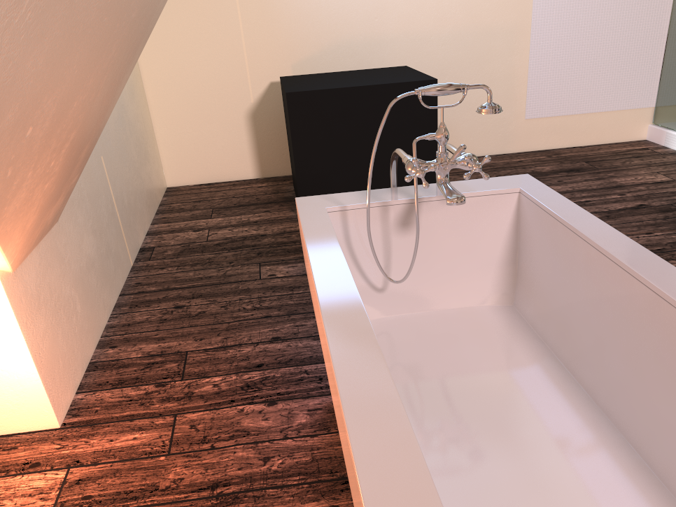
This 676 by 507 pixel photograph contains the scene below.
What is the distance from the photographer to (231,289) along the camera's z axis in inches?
118

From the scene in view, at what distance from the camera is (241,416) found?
2.07m

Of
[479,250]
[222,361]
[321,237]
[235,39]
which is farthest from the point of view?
[235,39]

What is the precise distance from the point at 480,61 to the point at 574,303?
3452mm

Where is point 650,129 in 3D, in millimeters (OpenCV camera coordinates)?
(2523, -1003, 5060)

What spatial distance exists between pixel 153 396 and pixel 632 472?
5.18ft

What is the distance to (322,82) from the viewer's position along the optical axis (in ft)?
12.5

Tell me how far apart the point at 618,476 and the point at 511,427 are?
0.84 feet

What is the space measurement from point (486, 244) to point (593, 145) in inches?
139

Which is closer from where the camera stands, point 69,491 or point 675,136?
point 69,491

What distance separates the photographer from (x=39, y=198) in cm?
165

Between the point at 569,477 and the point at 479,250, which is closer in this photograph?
the point at 569,477

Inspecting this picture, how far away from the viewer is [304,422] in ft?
6.63

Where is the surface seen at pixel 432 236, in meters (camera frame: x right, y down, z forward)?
(0.31, -0.06, 2.00)

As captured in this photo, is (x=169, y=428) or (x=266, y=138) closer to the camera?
(x=169, y=428)

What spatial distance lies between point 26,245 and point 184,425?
76 centimetres

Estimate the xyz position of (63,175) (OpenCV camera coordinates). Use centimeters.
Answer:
(-82, -23, 186)

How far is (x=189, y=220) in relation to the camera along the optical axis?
4.01m

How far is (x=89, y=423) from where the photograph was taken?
2093 millimetres

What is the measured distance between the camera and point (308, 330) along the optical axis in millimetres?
2573

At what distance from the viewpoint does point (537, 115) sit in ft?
16.2

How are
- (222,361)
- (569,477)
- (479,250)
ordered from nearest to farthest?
(569,477)
(479,250)
(222,361)

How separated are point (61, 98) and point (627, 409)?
141 centimetres
